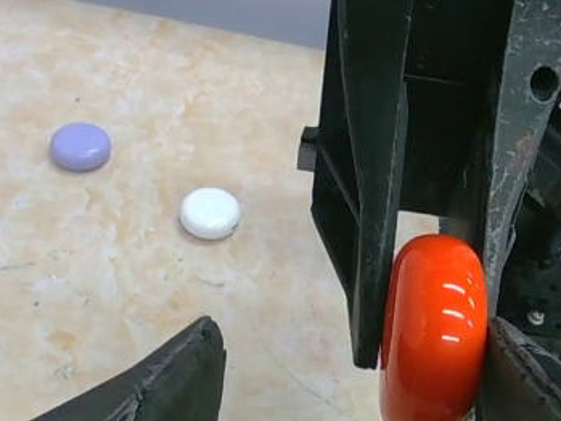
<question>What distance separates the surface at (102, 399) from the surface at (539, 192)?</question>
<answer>Looks like 0.431 m.</answer>
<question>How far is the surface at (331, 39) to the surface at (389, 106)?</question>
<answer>~0.031 m</answer>
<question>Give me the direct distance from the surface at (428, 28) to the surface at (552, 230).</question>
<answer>Around 0.362 m, point to point.</answer>
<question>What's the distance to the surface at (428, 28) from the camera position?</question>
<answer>Its depth is about 0.185 m.</answer>
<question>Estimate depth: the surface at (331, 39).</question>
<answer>It's roughly 0.183 m from the lens.</answer>
